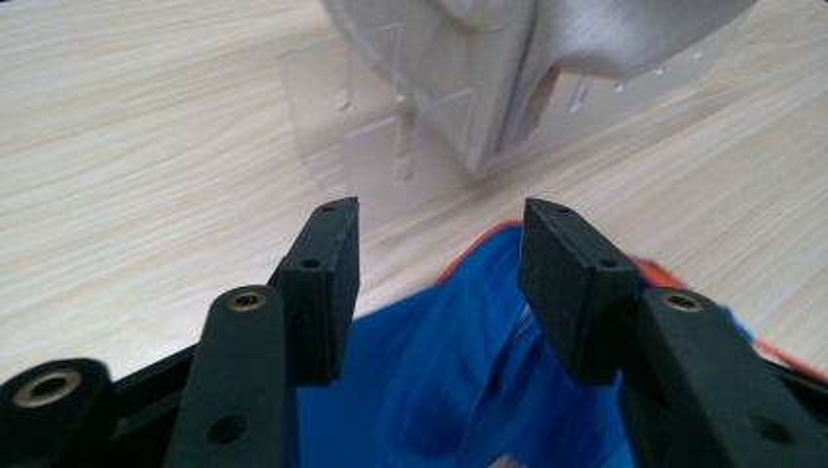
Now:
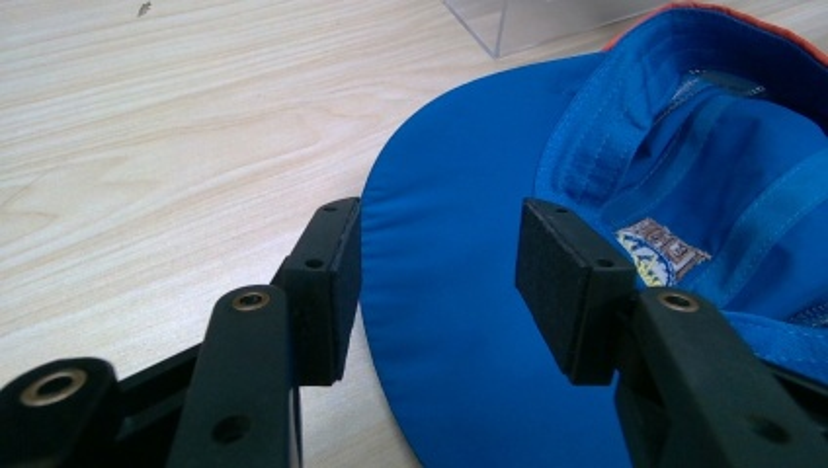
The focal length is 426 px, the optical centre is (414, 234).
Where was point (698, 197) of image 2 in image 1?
[551, 440]
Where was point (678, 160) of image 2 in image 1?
[530, 390]
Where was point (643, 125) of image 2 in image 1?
[479, 381]
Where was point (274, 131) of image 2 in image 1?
hidden
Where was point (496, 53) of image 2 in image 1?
hidden
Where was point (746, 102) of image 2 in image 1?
hidden
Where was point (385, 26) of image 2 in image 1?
[236, 201]
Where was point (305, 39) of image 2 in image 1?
[142, 228]
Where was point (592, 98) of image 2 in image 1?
[427, 344]
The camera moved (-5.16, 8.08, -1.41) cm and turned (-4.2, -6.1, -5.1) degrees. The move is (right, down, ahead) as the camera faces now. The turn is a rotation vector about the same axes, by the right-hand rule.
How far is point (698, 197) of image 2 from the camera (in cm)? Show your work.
In image 1: (551, 440)
Lens distortion: small
Corrected for the turn = (551, 440) rotated by (4.2, 6.1, 5.1) degrees = (579, 423)
Shift in y = 423 - 197 = 226 px
Pixels from centre = 423 - 234 = 189 px
Depth = (focal length * move down - pixels from centre * move ahead) / shift = (426 * 8.08 - 189 * (-1.41)) / 226 = (3442.08 - (-266.49)) / 226 = 3708.57 / 226 = 16.4 cm
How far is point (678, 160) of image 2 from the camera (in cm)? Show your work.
In image 1: (530, 390)
Lens distortion: small
Corrected for the turn = (530, 390) rotated by (4.2, 6.1, 5.1) degrees = (563, 372)
Shift in y = 372 - 160 = 212 px
Pixels from centre = 372 - 234 = 138 px
Depth = (focal length * move down - pixels from centre * move ahead) / shift = (426 * 8.08 - 138 * (-1.41)) / 212 = (3442.08 - (-194.58)) / 212 = 3636.66 / 212 = 17.2 cm
